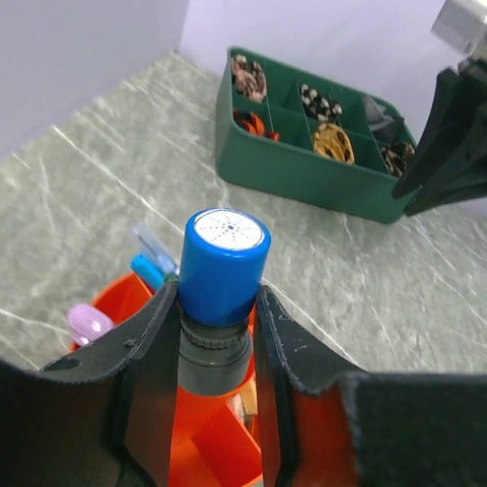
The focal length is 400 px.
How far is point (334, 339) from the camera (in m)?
0.42
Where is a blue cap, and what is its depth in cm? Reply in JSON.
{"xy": [227, 242], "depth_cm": 12.1}
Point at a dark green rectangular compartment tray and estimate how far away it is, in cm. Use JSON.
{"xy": [285, 167], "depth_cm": 49.5}
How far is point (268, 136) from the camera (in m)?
0.50
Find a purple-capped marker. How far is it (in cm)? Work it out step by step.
Pixel: (89, 324)
Opposite edges: (71, 331), (101, 312)
Size in the image = √((101 − 71)² + (331 − 312)²) = 36 px
Physical size ≈ 1.7 cm
Distance from the camera = focal length × physical size / size in the image = 400 × 1.7 / 36 = 18.9 cm
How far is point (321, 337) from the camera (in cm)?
41.4
